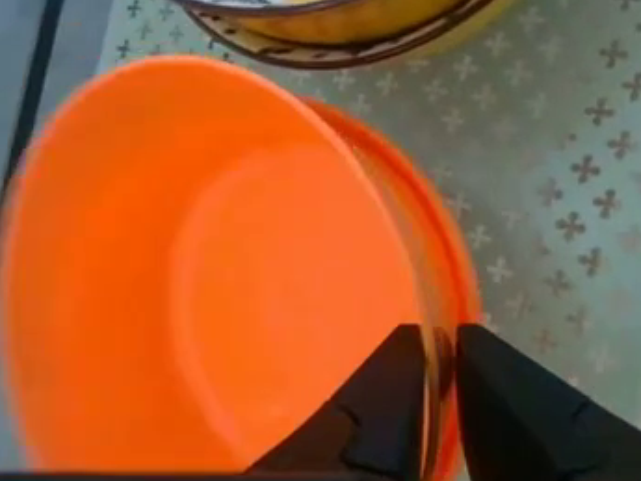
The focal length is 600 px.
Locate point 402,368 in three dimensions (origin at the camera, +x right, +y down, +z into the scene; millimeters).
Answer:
(12, 18, 84)

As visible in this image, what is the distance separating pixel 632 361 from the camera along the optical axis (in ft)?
0.858

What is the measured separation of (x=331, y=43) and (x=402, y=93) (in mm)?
177

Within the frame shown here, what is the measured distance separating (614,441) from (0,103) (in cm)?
205.1

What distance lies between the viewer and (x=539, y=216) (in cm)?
28.9

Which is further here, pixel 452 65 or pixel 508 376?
pixel 452 65

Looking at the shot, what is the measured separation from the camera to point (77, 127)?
5.76 inches

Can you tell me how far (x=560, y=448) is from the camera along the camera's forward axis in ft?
0.198

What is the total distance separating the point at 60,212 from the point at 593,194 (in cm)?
22.9

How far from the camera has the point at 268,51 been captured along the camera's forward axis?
6.55 inches

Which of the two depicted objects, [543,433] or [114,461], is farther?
[114,461]

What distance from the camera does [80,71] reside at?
168.0 cm

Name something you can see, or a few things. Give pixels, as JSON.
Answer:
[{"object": "red-orange mini bowl", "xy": [199, 285]}]

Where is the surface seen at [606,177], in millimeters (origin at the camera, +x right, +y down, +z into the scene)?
(137, -30, 275)

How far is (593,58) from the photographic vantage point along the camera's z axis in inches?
11.15

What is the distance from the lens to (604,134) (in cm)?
27.7

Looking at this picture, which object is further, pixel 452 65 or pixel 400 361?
pixel 452 65

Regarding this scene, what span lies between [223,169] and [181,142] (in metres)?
0.013
